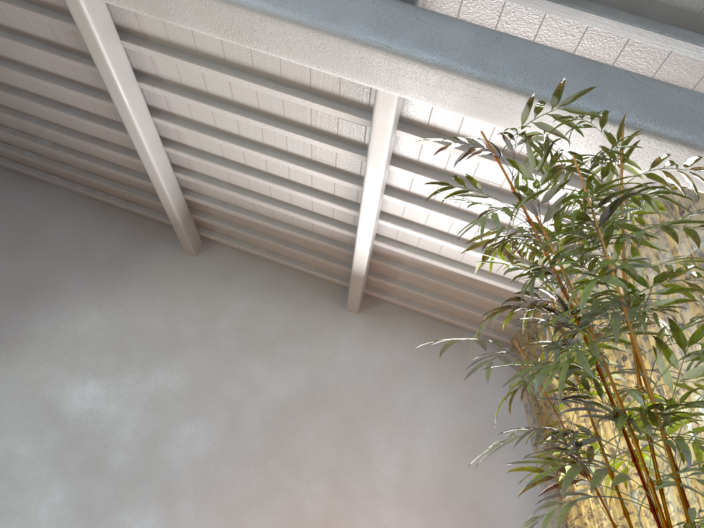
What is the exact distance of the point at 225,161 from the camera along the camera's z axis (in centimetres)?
534

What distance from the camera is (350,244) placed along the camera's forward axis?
5997 millimetres

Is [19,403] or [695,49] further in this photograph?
[19,403]

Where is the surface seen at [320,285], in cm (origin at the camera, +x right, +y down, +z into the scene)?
(-37, 25, 705)

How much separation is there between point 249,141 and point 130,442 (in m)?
3.44

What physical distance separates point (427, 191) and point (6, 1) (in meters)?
3.29

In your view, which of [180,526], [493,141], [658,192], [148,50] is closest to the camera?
[658,192]

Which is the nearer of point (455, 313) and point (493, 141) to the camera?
point (493, 141)

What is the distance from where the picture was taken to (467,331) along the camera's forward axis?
6924mm

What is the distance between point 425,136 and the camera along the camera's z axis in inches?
158

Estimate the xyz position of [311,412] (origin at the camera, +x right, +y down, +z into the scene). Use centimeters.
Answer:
(-43, 158, 648)

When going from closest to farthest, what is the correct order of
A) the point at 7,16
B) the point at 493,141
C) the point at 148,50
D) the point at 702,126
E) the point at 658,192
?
the point at 658,192 < the point at 702,126 < the point at 493,141 < the point at 148,50 < the point at 7,16

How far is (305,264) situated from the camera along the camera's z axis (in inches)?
270

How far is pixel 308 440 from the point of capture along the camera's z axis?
6361mm

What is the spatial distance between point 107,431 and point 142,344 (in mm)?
953

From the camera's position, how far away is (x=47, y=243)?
7082mm

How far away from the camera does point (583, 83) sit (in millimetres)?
2668

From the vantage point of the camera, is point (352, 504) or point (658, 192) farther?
point (352, 504)

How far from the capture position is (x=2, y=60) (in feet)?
16.8

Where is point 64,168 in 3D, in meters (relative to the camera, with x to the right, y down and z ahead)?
(-3.15, -1.05, 6.69)

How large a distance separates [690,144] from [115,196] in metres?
6.12

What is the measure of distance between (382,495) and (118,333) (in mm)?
3327

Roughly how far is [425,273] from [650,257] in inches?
268
